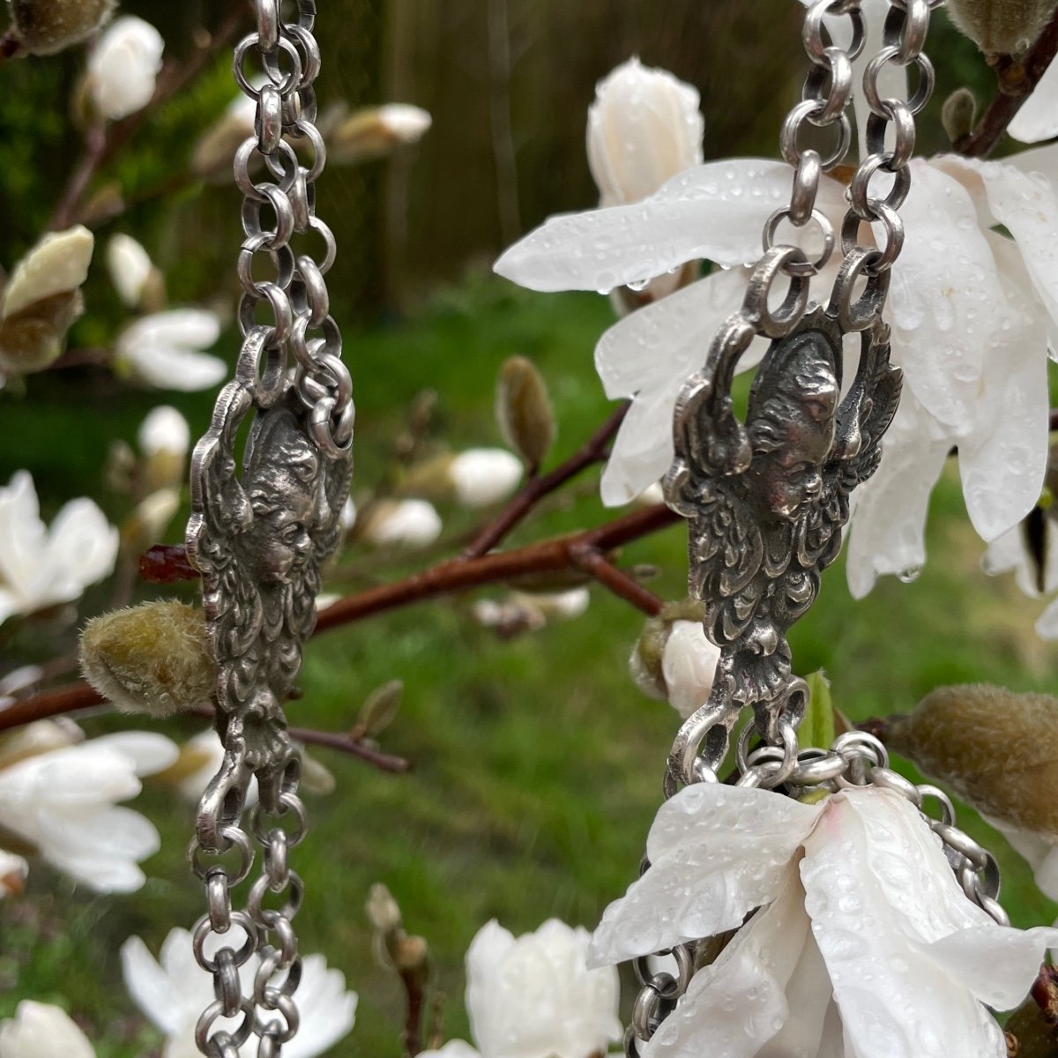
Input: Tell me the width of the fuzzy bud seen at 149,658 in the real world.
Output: Looks like 1.2 centimeters.
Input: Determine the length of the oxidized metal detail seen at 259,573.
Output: Roughly 5.4 centimeters.
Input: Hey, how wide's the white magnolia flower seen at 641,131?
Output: 1.6 centimeters
